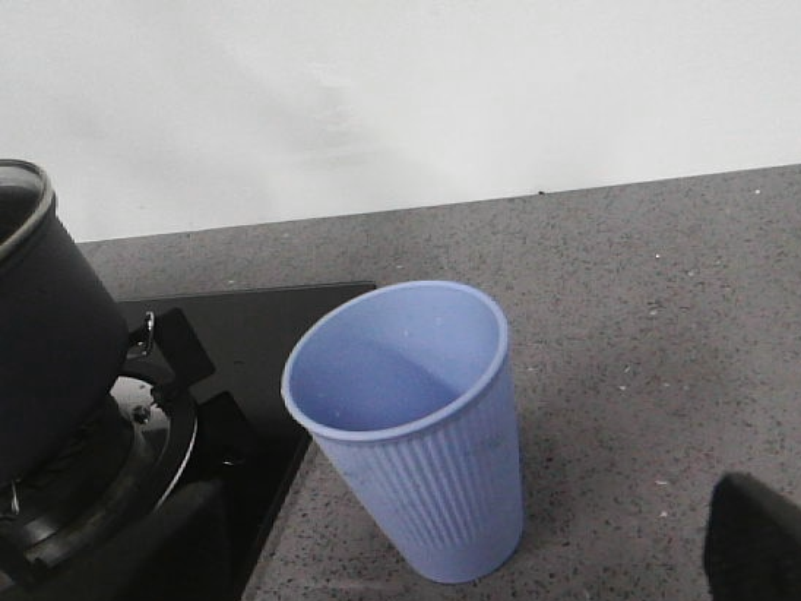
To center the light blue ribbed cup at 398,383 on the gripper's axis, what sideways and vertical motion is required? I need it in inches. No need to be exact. Go 1 in to the left and 2 in down.
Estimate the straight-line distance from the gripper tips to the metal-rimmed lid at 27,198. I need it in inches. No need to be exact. Looks like 12 in.
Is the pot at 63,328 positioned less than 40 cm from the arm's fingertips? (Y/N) Y
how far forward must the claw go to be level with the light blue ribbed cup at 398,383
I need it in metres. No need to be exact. Looks like 0.17 m.
